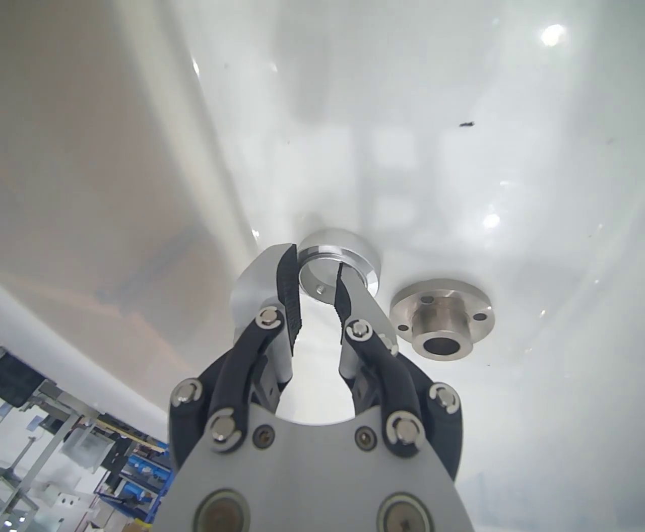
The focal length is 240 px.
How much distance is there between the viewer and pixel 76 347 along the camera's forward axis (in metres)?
0.068

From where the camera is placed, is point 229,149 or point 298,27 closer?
point 298,27

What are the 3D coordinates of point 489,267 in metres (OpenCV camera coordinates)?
(0.085, -0.001, 0.115)

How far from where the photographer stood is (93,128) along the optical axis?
0.275ft

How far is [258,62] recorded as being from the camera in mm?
84

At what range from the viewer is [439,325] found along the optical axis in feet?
0.401

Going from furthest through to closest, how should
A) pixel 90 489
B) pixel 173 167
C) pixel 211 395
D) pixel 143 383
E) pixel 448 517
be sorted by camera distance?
1. pixel 90 489
2. pixel 173 167
3. pixel 143 383
4. pixel 211 395
5. pixel 448 517

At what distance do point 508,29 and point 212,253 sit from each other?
0.528 ft

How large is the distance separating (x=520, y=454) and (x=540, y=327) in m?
0.266

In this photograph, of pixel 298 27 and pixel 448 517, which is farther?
pixel 298 27

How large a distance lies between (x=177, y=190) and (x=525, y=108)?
0.149 meters

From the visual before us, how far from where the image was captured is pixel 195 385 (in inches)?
2.84

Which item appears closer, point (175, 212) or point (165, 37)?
point (165, 37)

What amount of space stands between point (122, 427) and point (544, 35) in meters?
4.667

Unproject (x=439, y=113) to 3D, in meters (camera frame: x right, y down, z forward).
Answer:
(0.043, -0.054, 0.081)

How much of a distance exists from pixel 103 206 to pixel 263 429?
102 millimetres

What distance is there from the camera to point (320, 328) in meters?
0.186

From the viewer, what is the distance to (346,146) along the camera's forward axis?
96 mm

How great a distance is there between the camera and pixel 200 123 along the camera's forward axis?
10.4 cm

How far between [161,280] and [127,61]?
94mm

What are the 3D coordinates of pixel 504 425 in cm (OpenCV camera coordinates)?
(18.6, 15.4, 22.2)

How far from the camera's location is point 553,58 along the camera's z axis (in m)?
0.062

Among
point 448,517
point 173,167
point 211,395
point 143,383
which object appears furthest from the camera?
point 173,167
